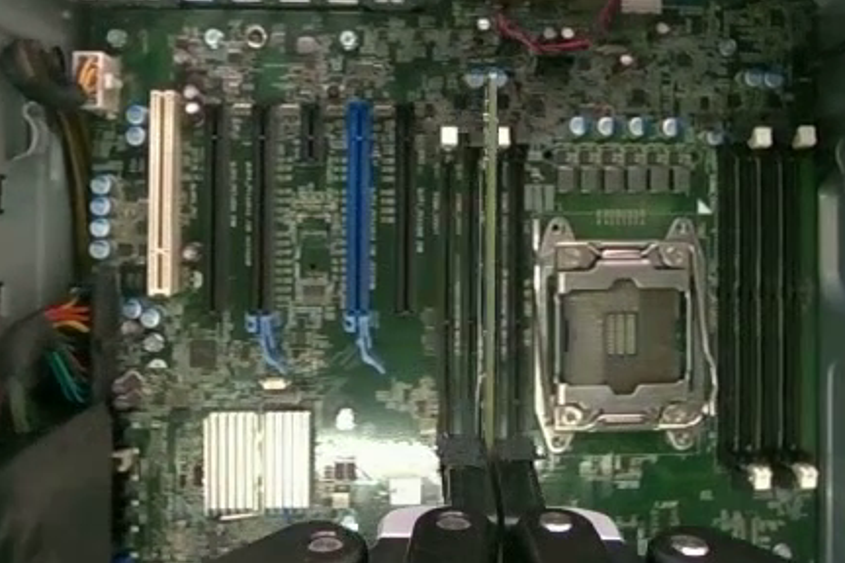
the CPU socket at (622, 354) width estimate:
7.7 cm
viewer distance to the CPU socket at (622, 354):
34.1 cm
